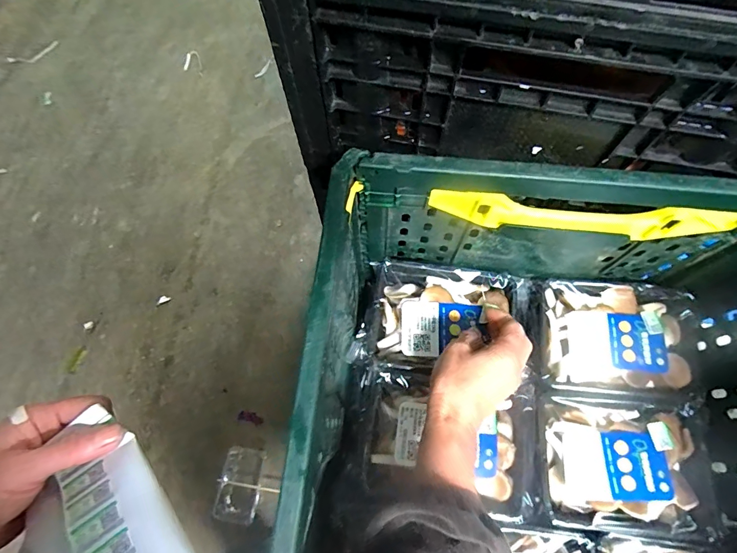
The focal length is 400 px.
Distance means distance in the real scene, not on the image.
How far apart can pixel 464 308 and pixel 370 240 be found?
134 millimetres

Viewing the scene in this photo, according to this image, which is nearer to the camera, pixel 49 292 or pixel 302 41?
pixel 302 41

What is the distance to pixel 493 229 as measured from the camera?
379mm

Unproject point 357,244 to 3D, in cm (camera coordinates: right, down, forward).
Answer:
(-1.2, -3.4, 42.5)

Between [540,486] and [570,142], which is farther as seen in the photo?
[540,486]

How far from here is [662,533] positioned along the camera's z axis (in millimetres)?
371

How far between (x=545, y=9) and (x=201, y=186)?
4.715ft

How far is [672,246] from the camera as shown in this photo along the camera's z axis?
38.8 cm

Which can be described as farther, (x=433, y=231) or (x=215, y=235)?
(x=215, y=235)

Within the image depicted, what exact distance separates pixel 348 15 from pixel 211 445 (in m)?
1.214

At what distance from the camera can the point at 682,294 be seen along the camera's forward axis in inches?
17.09

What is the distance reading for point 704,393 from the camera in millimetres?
411

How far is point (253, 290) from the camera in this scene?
1334mm

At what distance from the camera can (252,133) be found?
1524 mm

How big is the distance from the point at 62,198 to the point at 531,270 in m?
1.562

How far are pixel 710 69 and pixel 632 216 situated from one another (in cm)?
12.5

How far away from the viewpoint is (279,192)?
4.830ft

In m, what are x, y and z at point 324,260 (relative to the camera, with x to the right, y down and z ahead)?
(-0.029, -0.010, 0.267)

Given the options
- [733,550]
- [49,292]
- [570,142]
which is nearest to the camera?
[570,142]

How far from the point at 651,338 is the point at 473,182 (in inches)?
11.73

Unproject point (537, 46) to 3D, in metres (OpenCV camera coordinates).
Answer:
(0.102, -0.138, 0.243)

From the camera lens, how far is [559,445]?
16.03 inches

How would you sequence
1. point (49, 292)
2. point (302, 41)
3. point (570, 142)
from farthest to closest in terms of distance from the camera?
point (49, 292) > point (570, 142) > point (302, 41)
